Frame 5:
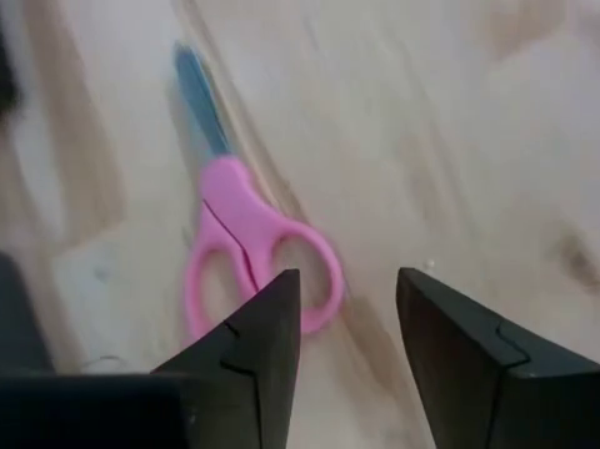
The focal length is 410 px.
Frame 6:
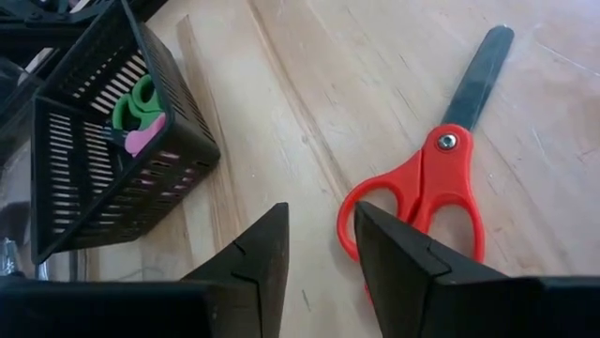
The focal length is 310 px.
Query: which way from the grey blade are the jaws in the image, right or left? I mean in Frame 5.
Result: Right
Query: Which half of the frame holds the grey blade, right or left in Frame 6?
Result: Right
